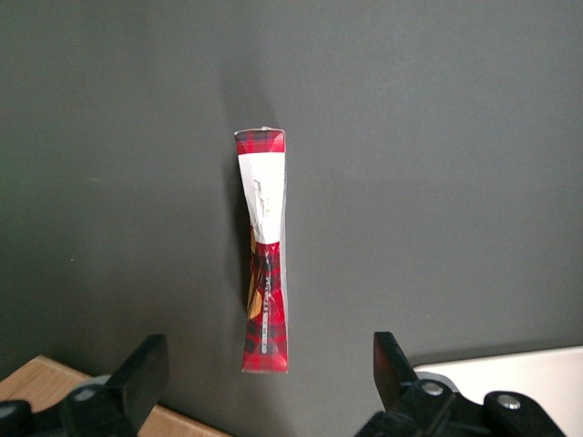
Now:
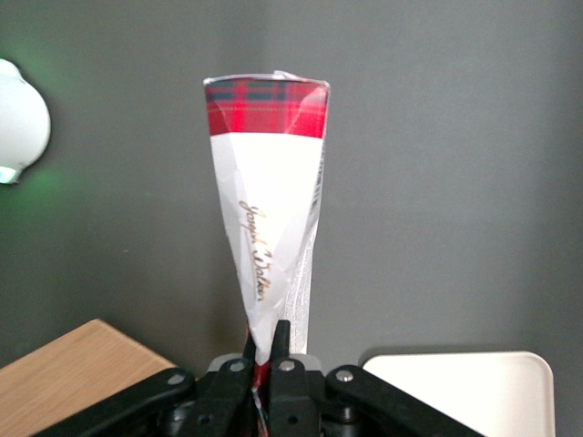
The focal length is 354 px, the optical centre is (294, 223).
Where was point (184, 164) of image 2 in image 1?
[144, 132]
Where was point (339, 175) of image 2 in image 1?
[361, 136]
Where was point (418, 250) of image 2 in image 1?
[466, 230]
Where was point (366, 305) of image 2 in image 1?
[402, 305]
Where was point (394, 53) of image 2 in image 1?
out of view
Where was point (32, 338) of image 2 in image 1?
out of view
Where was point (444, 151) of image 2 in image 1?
[499, 98]
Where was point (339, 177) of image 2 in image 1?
[361, 140]
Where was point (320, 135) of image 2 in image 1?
moved
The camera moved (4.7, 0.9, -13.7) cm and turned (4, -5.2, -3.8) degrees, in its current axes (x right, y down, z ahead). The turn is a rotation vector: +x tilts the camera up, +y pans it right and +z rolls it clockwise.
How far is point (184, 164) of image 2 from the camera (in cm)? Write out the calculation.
Match in image 1: (144, 132)
Lens distortion: small
With the camera's turn undone = (144, 132) rotated by (-4, 5.2, 3.8) degrees = (188, 152)
Parallax in y = 152 - 164 = -12 px
Pixels from centre = 152 - 223 = -71 px
Depth = (focal length · move down - pixels from centre · move ahead) / parallax = (354 · 0.9 - (-71) · (-13.7)) / (-12) = (318.6 - 972.7) / (-12) = -654.1 / (-12) = 54.5 cm
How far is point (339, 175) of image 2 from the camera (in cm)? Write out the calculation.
Match in image 1: (361, 136)
Lens distortion: small
With the camera's turn undone = (361, 136) rotated by (-4, 5.2, 3.8) degrees = (399, 166)
Parallax in x = 399 - 339 = 60 px
Pixels from centre = 399 - 294 = 105 px
Depth = (focal length · move right - pixels from centre · move ahead) / parallax = (354 · 4.7 - 105 · (-13.7)) / 60 = (1663.8 - (-1438.5)) / 60 = 3102.3 / 60 = 51.7 cm
